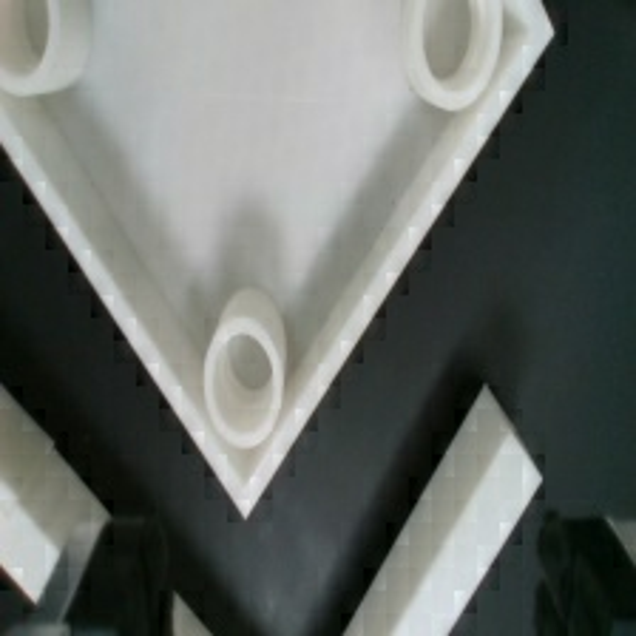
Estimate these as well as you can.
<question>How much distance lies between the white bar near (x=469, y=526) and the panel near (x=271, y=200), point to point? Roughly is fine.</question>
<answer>12 cm</answer>
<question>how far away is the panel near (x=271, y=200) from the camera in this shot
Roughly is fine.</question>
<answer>20 cm</answer>
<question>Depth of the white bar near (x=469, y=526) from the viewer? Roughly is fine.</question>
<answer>20 cm</answer>
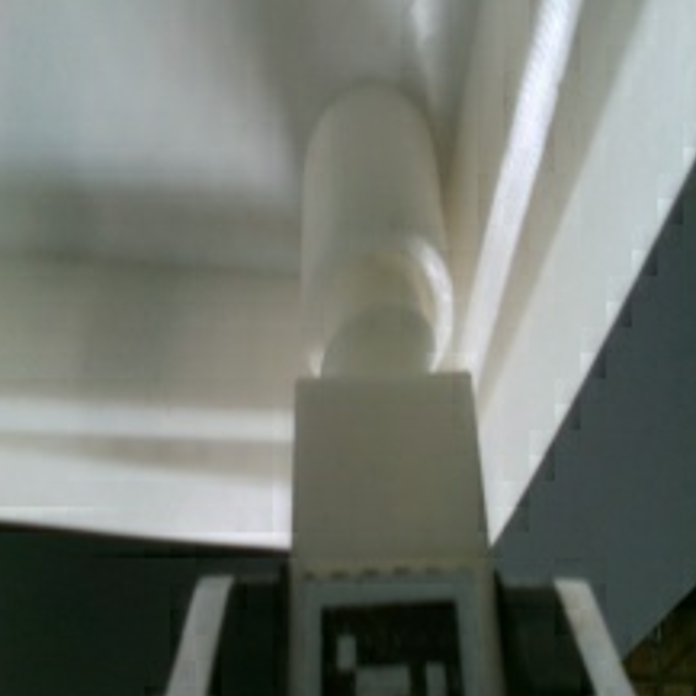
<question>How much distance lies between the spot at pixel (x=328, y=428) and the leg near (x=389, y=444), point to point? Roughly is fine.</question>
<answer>1 cm</answer>
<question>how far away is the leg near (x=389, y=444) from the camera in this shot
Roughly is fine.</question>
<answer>8 cm</answer>
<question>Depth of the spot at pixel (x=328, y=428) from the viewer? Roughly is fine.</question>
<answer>8 cm</answer>
